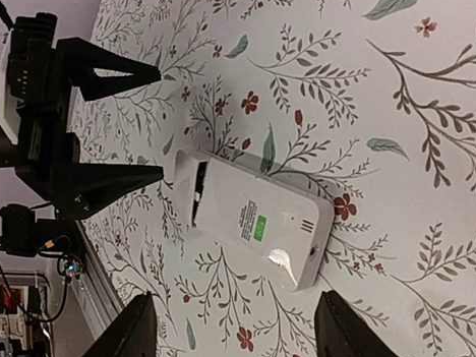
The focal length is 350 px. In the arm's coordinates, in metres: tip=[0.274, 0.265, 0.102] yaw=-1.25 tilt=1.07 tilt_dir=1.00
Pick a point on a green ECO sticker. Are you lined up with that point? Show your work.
Green ECO sticker: pixel (261, 222)
Spot straight below the gripper: (377, 275)
Error right in the picture: about -0.064 m
Error up in the picture: about 0.034 m
Picture right, in the arm's axes = (cos(yaw), sin(yaw)) = (cos(-1.25), sin(-1.25)) = (0.315, -0.949)
Picture up, in the arm's axes = (-sin(yaw), cos(yaw)) = (0.949, 0.315)
Move = error right * picture right + error up * picture up = -0.064 * (0.315, -0.949) + 0.034 * (0.949, 0.315) = (0.012, 0.071) m
Target = tip + move = (0.274, 0.265) + (0.012, 0.071) = (0.286, 0.336) m
Length of the move = sqrt(0.012^2 + 0.071^2) = 0.072 m
Lined up (within 0.02 m)? 0.072 >= 0.02, so no
